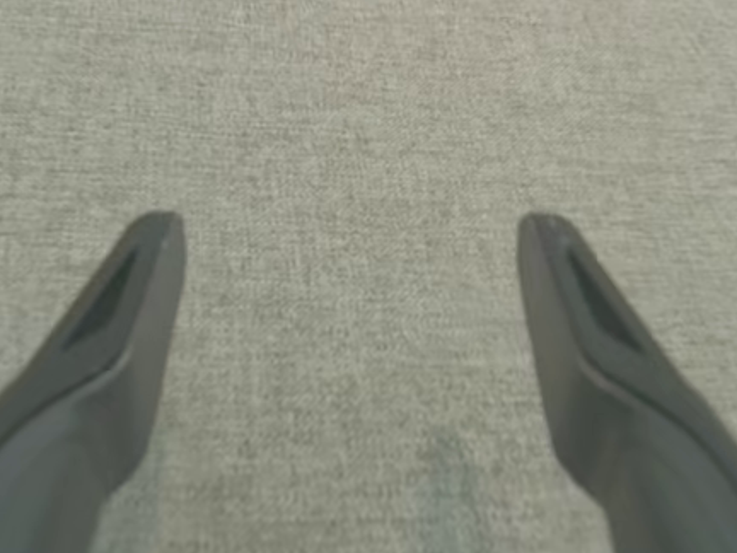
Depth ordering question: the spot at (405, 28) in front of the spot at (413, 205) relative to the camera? no
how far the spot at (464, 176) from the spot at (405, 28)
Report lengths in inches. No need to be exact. about 2 inches
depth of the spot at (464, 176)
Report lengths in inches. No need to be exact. about 7 inches
